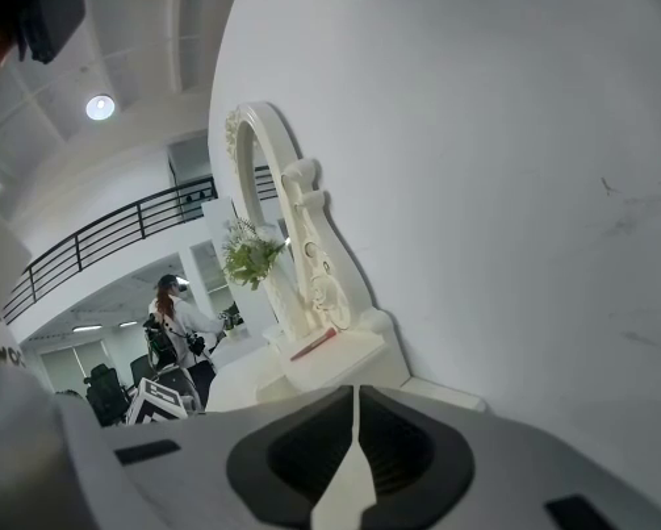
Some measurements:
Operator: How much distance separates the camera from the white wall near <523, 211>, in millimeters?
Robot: 107 mm
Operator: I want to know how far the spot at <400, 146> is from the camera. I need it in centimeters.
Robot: 19.1 cm
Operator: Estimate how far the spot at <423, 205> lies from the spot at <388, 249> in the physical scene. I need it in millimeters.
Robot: 82 mm
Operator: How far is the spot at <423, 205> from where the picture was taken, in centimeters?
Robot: 19.0 cm
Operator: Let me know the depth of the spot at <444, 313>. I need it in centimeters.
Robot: 20.4 cm
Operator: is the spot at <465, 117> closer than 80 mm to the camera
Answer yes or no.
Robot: no
